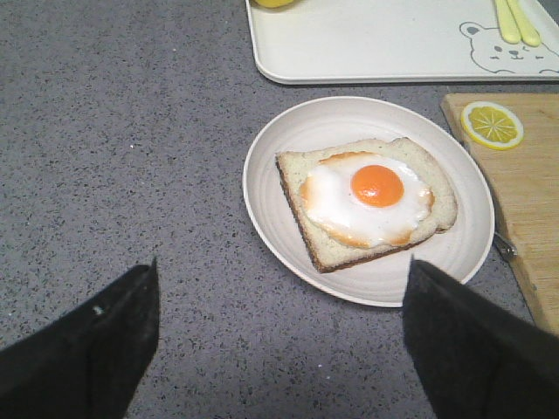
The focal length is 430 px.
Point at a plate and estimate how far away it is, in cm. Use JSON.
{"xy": [323, 122], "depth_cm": 39.6}
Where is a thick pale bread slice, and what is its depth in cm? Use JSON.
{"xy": [330, 255], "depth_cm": 31.1}
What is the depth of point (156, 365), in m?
0.273
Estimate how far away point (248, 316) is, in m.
0.297
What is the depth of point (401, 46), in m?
0.501
